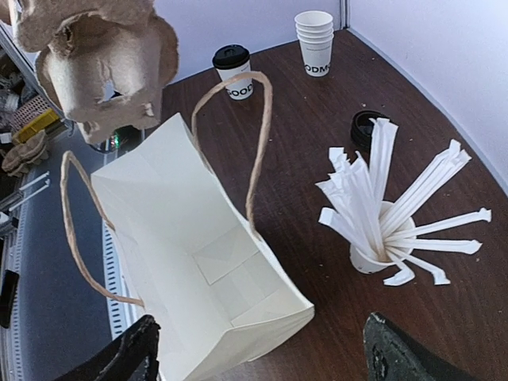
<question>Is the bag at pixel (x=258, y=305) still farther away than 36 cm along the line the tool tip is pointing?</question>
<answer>No</answer>
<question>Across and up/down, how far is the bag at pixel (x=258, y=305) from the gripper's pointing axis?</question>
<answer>0.2 cm left, 24.3 cm down</answer>
